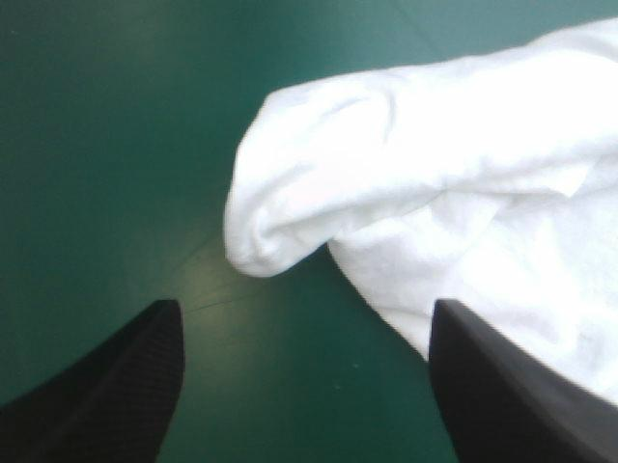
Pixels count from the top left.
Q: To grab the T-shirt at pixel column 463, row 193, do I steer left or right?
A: Pretty sure it's right.
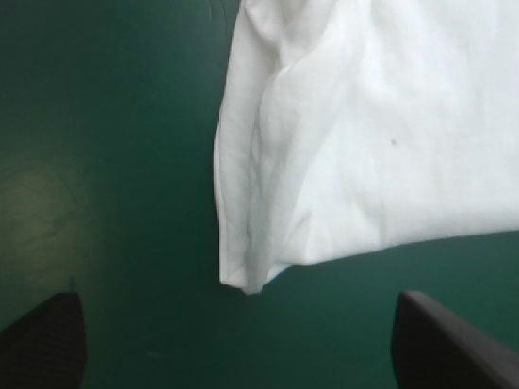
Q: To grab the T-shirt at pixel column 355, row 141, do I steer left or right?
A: Pretty sure it's right.
